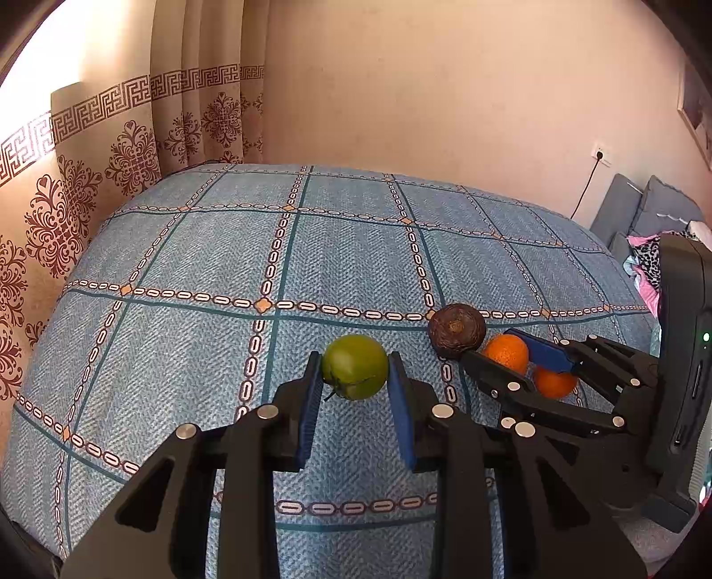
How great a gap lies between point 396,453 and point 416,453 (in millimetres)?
82

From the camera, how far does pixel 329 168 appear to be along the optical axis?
397 millimetres

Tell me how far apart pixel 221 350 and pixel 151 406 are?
0.061 metres

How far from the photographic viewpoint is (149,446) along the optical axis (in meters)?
0.105

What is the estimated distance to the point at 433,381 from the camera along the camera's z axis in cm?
16.8

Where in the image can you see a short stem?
(330, 396)

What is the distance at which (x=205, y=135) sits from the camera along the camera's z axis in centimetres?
53.8

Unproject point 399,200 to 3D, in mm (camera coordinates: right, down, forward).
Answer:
(60, -117, 332)

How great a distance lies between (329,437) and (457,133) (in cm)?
109.0

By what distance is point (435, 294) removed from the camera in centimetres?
22.0

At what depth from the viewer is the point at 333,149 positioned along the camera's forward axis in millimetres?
942

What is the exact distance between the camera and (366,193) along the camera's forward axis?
0.335 metres

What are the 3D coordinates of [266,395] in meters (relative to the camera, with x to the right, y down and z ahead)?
(-0.049, 0.059, 0.143)

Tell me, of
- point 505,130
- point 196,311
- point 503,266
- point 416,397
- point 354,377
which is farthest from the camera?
point 505,130

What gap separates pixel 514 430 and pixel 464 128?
43.37 inches

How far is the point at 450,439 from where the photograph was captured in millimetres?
65

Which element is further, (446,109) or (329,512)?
(446,109)

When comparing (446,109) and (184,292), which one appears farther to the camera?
(446,109)
